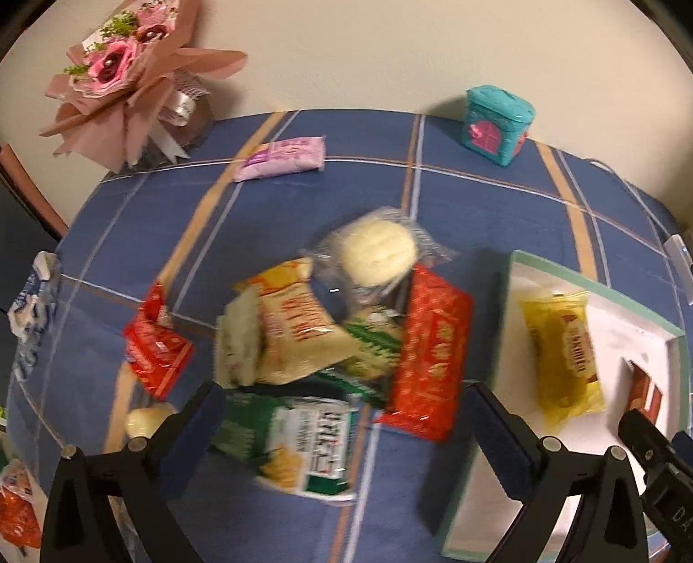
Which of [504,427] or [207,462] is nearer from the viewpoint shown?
[504,427]

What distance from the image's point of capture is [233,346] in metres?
0.165

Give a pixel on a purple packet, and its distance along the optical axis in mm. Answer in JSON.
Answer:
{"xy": [282, 157], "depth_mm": 286}

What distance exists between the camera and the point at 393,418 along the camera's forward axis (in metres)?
0.156

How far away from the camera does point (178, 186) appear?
13.41 inches

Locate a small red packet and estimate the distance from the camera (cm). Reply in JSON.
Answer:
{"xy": [156, 351], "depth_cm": 17.6}

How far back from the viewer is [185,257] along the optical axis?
26.8 cm

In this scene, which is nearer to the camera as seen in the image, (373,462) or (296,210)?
(373,462)

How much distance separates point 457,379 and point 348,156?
0.274 m

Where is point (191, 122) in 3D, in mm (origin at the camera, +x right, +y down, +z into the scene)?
(-258, -274, 368)

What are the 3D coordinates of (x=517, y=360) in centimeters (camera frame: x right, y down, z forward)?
(13.4, 5.9, 18.5)

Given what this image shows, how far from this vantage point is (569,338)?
5.68 inches

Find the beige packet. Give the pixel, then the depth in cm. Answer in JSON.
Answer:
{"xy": [293, 338], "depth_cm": 16.7}

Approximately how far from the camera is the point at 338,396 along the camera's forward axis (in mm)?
188

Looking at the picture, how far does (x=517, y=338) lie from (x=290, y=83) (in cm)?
47.2

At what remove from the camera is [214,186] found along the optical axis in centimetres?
32.3

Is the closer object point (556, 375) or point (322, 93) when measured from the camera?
point (556, 375)

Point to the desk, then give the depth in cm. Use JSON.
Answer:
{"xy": [481, 209], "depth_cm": 26.4}

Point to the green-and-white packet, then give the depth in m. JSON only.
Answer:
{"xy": [298, 441], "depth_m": 0.151}

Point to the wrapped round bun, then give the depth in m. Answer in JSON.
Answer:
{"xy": [378, 253], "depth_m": 0.199}

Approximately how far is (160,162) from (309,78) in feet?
0.967

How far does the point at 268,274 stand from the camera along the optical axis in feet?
0.675

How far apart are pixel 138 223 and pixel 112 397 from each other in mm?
242
